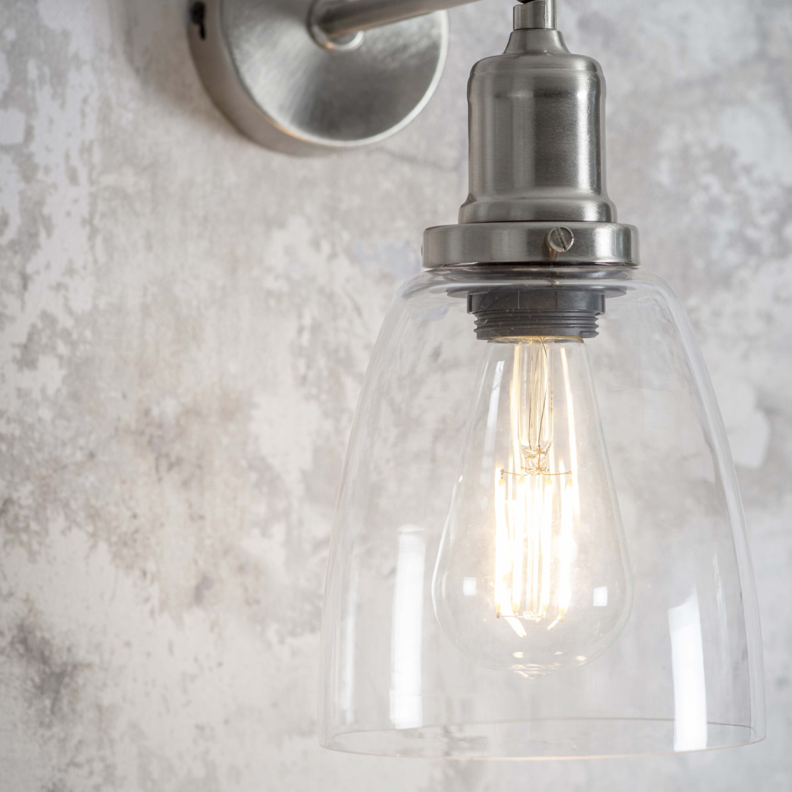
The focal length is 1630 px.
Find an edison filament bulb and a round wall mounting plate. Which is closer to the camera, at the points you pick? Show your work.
Edison filament bulb: at (532, 516), depth: about 50.4 cm
Round wall mounting plate: at (296, 52), depth: about 62.8 cm
Depths: 50.4 < 62.8
Closer to the camera: edison filament bulb
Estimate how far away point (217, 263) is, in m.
0.636
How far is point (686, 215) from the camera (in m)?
0.745
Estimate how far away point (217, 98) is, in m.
0.634
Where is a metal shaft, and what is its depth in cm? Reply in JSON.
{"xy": [409, 1], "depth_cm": 58.7}
